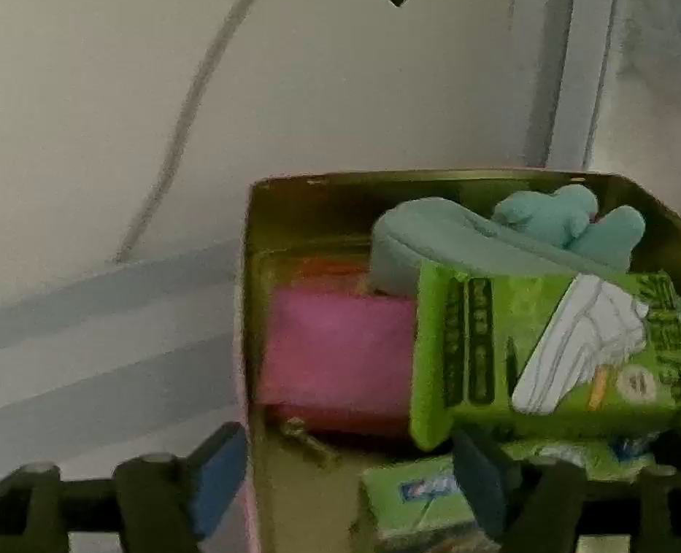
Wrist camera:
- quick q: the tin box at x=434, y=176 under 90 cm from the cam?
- yep
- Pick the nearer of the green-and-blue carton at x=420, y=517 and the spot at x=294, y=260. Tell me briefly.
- Pretty sure it's the green-and-blue carton at x=420, y=517.
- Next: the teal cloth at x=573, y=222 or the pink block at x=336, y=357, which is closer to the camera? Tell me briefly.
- It's the pink block.
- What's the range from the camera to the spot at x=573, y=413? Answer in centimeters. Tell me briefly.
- Approximately 19.2 cm.
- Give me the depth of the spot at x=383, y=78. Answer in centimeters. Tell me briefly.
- I'd say 46.5 cm.
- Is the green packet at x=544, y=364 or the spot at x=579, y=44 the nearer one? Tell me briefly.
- Pretty sure it's the green packet at x=544, y=364.
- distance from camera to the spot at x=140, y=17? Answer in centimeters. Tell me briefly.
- Depth: 32.8 cm.
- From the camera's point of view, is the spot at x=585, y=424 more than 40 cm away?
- nope
